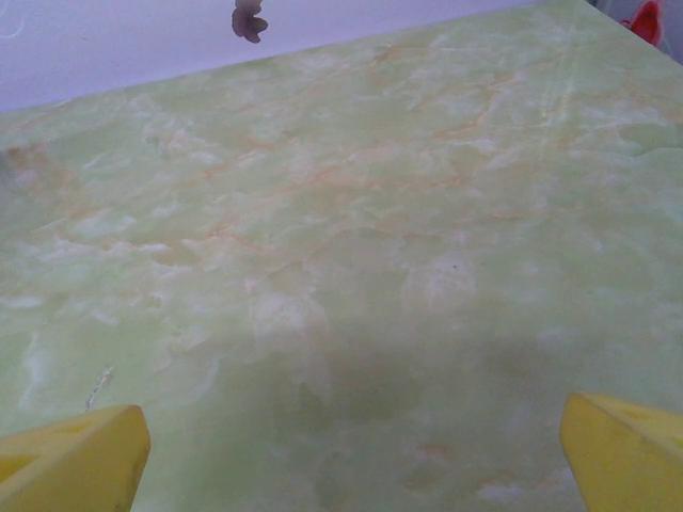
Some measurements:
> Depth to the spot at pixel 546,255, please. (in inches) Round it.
8in
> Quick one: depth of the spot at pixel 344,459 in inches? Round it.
6in
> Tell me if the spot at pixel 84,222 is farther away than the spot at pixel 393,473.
yes
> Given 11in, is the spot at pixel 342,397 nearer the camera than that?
yes
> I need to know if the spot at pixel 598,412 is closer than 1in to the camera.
no
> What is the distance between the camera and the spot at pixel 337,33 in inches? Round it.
16in
